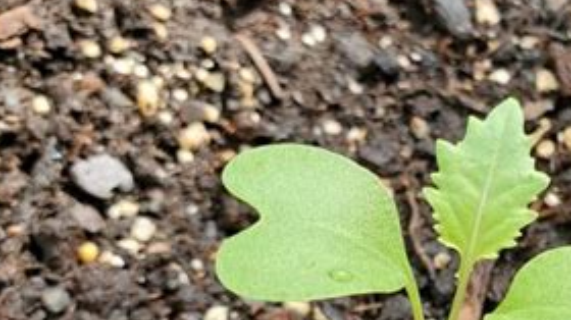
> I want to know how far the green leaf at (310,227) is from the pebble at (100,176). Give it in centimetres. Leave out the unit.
2.7
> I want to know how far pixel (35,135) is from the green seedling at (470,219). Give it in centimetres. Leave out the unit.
4.4
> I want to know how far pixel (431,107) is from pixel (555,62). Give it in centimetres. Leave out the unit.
1.5
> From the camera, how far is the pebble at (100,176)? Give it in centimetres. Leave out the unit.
16.7
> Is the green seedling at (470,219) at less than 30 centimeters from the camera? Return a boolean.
True
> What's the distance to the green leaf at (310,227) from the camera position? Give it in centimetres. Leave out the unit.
15.1
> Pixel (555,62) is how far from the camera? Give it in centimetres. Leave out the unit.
18.4
